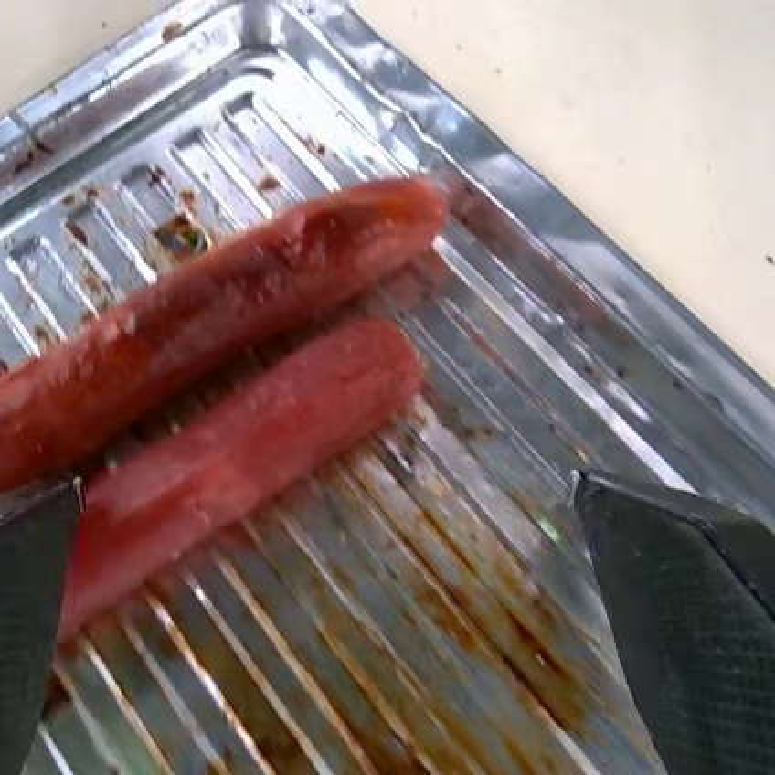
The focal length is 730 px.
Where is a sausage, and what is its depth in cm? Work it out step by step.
Location: (44, 415)
Opposite edges: (152, 285), (204, 371)
Apparent size = √((204 − 152)² + (371 − 285)²) = 100 px
True size ≈ 1.6 cm
Distance from the camera = focal length × true size ÷ apparent size = 730 × 1.6 ÷ 100 = 11.7 cm
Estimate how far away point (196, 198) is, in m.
0.144
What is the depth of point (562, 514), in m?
0.119
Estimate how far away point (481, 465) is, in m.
0.123
